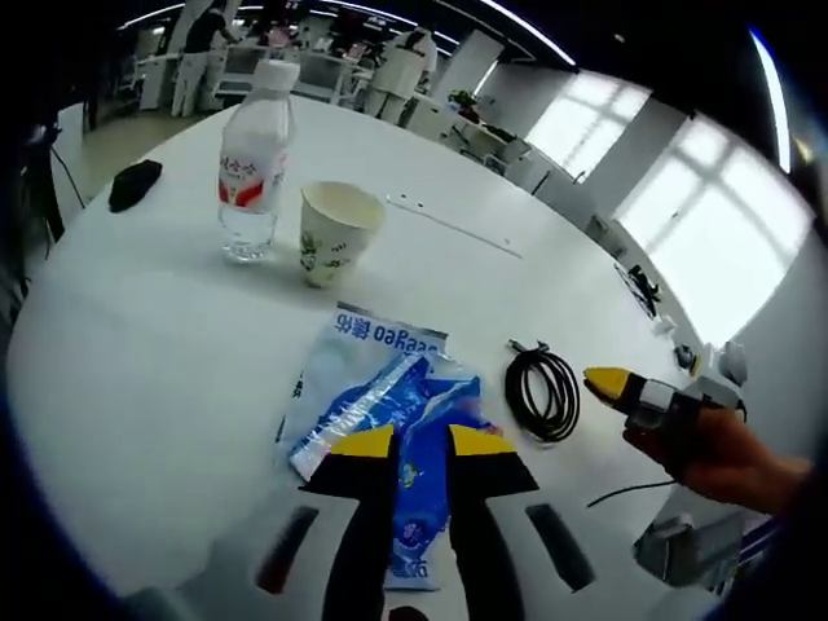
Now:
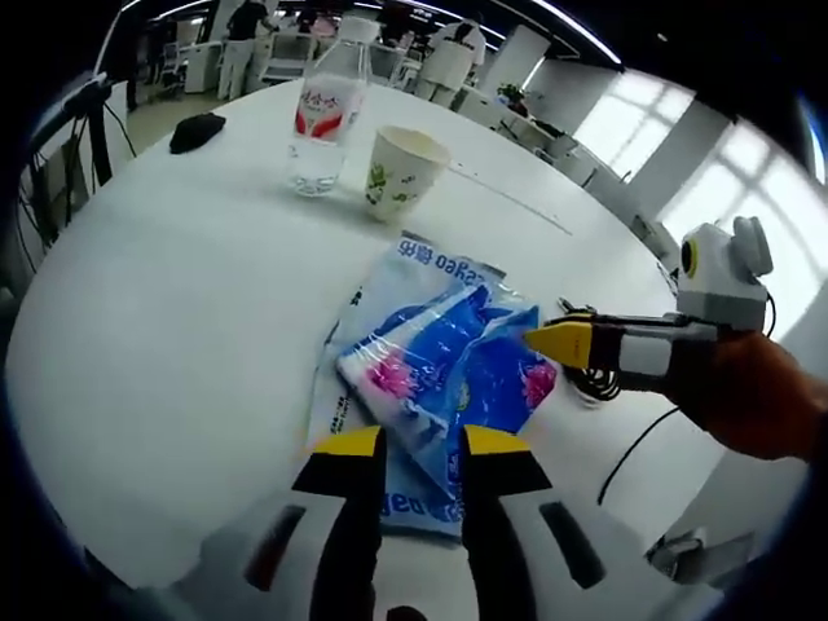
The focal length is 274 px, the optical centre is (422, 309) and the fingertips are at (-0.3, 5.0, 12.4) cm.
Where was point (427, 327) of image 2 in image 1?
[371, 410]
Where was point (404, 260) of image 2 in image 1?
[341, 338]
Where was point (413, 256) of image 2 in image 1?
[350, 332]
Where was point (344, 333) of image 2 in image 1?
[292, 428]
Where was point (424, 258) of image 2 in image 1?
[362, 332]
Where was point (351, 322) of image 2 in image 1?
[296, 416]
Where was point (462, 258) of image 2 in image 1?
[401, 325]
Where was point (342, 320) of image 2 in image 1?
[287, 415]
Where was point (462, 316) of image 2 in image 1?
[404, 392]
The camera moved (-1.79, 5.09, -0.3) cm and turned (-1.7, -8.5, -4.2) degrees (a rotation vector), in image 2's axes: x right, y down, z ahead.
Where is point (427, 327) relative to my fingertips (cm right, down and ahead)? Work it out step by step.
Match in image 1: (371, 410)
Lens distortion: too large to triangulate
Depth ~ 17.7 cm
Right of the camera = (x - centre x) * depth / focal length = (427 - 422) * 17.7 / 274 = 0.3 cm
Down from the camera = (y - centre y) * depth / focal length = (327 - 309) * 17.7 / 274 = 1.2 cm
Offset = (right, down, depth) - fingertips = (0.3, 1.2, 17.7) - (-0.3, 5.0, 12.4) = (0.6, -3.8, 5.3) cm
Between the fingers? no
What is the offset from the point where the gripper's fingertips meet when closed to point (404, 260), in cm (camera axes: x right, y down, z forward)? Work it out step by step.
Match in image 1: (341, 338)
Lens distortion: small
Corrected for the turn = (341, 338) rotated by (1.7, 8.5, 4.2) degrees = (382, 325)
Parallax in y = 325 - 260 = 65 px
Pixels from centre = 325 - 309 = 16 px
Depth = (focal length * move down - pixels from centre * move ahead) / parallax = (274 * 5.09 - 16 * (-0.3)) / 65 = (1394.66 - (-4.8)) / 65 = 1399.46 / 65 = 21.5 cm
Right of the camera = (x - centre x) * depth / focal length = (404 - 422) * 21.5 / 274 = -1.4 cm
Down from the camera = (y - centre y) * depth / focal length = (260 - 309) * 21.5 / 274 = -3.8 cm
Offset = (right, down, depth) - fingertips = (-1.4, -3.8, 21.5) - (-0.3, 5.0, 12.4) = (-1.1, -8.8, 9.1) cm
Between the fingers? no
